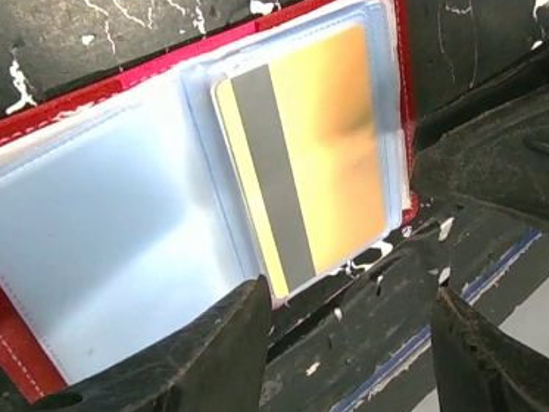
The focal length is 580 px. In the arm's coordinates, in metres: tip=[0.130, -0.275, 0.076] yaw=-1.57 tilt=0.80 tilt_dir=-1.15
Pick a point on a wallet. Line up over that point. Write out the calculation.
Wallet: at (86, 224)
Spot straight below the gripper: (234, 215)
Gap right in the picture ≈ -0.043 m
Gap up in the picture ≈ 0.015 m
Picture right, in the arm's axes = (cos(yaw), sin(yaw)) = (cos(-1.57), sin(-1.57)) = (0.001, -1.000)
Picture up, in the arm's axes = (-sin(yaw), cos(yaw)) = (1.000, 0.001)
Move = gap right × picture right + gap up × picture up = -0.043 × (0.001, -1.000) + 0.015 × (1.000, 0.001) = (0.015, 0.043) m
Goal = tip + move = (0.130, -0.275) + (0.015, 0.043) = (0.145, -0.232) m
Distance to move = √(0.015² + 0.043²) = 0.046 m
Lined up before the move (within 0.02 m)? 0.046 ≥ 0.02, so no
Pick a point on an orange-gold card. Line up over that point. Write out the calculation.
Orange-gold card: at (298, 115)
Spot straight below the gripper: (234, 215)
Gap right in the picture ≈ 0.026 m
Gap up in the picture ≈ 0.027 m
Picture right, in the arm's axes = (cos(yaw), sin(yaw)) = (cos(-1.57), sin(-1.57)) = (0.001, -1.000)
Picture up, in the arm's axes = (-sin(yaw), cos(yaw)) = (1.000, 0.001)
Move = gap right × picture right + gap up × picture up = 0.026 × (0.001, -1.000) + 0.027 × (1.000, 0.001) = (0.027, -0.026) m
Goal = tip + move = (0.130, -0.275) + (0.027, -0.026) = (0.157, -0.301) m
Distance to move = √(0.027² + (-0.026)²) = 0.037 m
Lined up before the move (within 0.02 m)? 0.037 ≥ 0.02, so no
